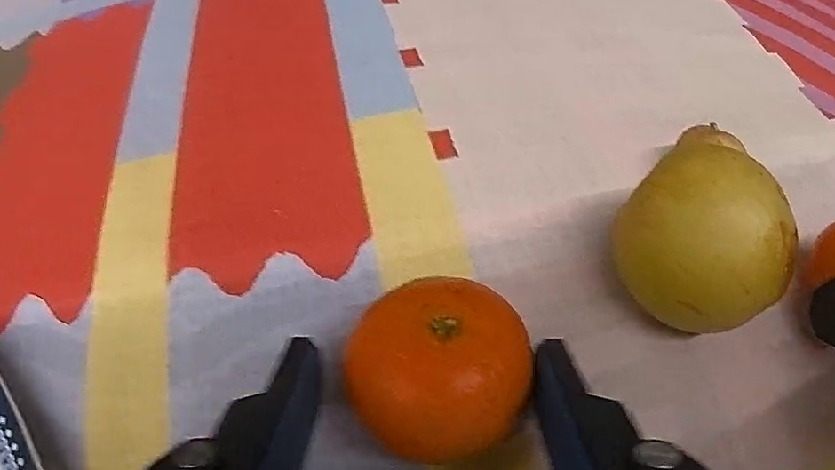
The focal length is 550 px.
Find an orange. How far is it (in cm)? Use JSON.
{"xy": [439, 356], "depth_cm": 10.1}
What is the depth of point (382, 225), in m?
0.16
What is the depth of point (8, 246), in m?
0.15
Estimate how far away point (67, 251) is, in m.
0.15
